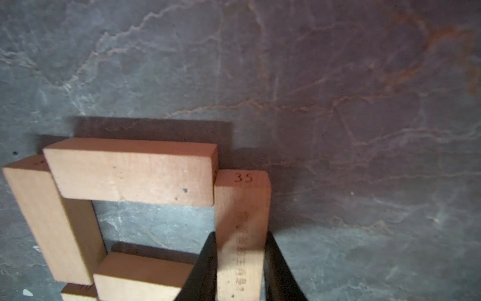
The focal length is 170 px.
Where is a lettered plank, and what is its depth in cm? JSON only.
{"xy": [241, 187], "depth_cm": 7.3}
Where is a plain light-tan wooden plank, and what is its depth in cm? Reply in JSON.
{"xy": [102, 169], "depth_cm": 7.5}
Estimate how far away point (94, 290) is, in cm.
11.2
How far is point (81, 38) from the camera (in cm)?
7.0
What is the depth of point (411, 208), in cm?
8.7
